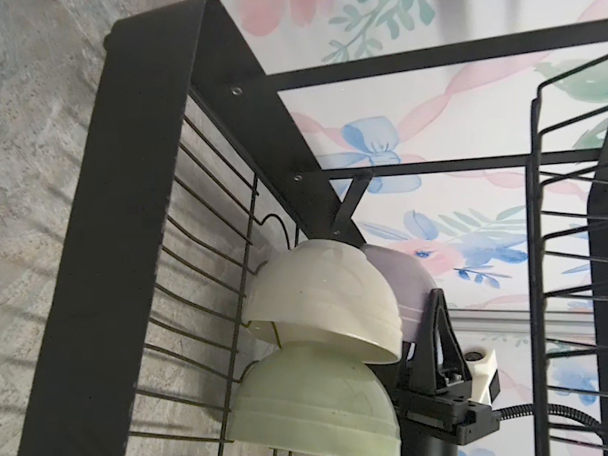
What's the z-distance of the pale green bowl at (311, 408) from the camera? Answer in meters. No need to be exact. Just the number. 0.29
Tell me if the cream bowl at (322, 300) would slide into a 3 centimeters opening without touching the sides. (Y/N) N.
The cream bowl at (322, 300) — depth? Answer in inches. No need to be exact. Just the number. 12
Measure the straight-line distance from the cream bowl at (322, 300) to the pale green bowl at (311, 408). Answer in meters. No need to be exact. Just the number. 0.06
